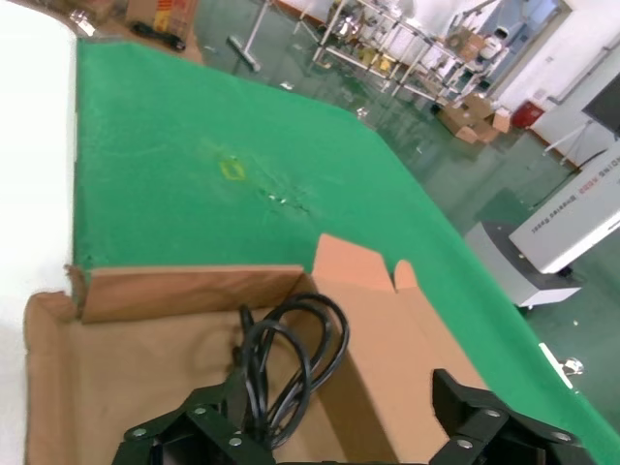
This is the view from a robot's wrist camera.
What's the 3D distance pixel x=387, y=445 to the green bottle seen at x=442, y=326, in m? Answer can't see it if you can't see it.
can't see it
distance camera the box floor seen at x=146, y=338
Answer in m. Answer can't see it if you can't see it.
Around 0.283 metres.
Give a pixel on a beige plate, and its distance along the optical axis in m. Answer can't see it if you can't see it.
can't see it
